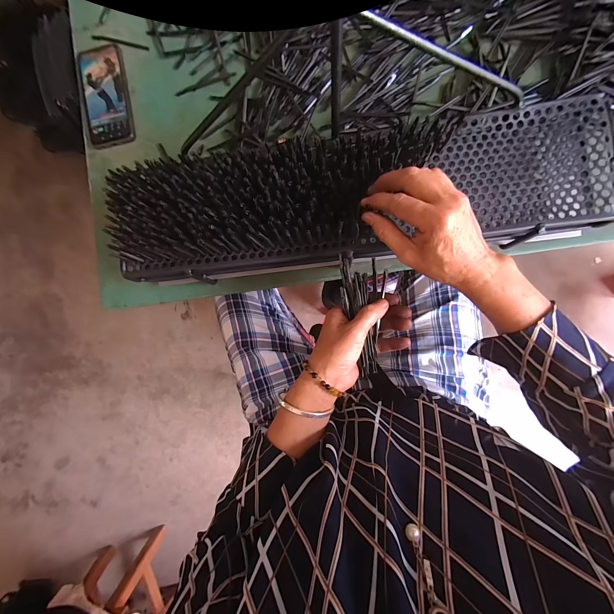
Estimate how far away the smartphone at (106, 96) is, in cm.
45.6
